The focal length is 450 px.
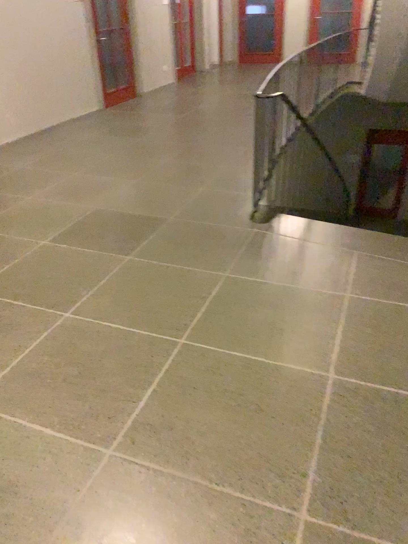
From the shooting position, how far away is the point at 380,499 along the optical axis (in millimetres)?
1496

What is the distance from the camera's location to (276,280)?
106 inches

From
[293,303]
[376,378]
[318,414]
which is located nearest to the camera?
[318,414]

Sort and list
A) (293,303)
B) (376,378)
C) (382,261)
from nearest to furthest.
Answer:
(376,378) < (293,303) < (382,261)

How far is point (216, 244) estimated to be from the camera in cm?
312

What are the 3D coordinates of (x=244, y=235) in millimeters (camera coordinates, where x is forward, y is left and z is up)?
(3227, -295, 216)

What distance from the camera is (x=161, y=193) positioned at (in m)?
3.99

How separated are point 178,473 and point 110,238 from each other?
6.55 feet

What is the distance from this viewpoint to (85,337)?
2279mm

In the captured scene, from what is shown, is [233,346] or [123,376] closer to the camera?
[123,376]

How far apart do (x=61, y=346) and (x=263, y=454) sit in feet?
3.68

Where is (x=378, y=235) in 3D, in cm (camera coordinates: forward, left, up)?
(315, -122, 21)

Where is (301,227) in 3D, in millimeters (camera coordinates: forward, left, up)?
(3307, -721, 283)

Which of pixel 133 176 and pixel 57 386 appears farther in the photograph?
pixel 133 176

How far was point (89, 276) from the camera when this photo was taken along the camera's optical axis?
281 cm

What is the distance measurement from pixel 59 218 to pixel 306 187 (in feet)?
7.03

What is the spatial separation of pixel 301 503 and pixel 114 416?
78 centimetres

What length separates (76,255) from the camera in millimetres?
3057

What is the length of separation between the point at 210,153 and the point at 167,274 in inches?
99.4

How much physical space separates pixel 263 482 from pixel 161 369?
2.28 ft

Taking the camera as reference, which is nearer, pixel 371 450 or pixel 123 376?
pixel 371 450

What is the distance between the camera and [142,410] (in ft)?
6.10

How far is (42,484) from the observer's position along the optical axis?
158 cm
